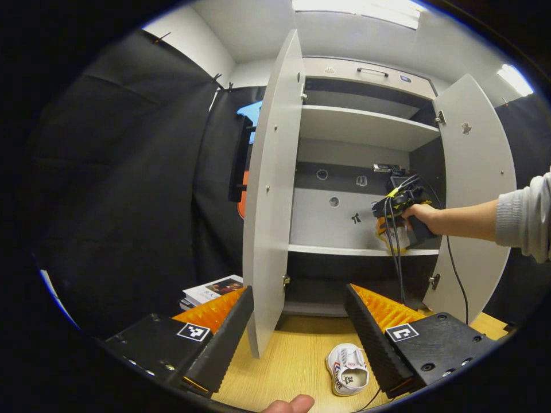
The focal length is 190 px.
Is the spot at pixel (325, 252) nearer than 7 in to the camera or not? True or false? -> False.
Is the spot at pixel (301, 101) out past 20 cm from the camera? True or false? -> True.
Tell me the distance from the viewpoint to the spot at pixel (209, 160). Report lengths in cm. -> 95.0 cm from the camera.
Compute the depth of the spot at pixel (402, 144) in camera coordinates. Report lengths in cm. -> The spot at pixel (402, 144) sits about 54.7 cm away.
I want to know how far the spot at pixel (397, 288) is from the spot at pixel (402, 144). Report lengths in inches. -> Roughly 24.6 in.
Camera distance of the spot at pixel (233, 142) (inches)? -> Estimated at 38.3 in.
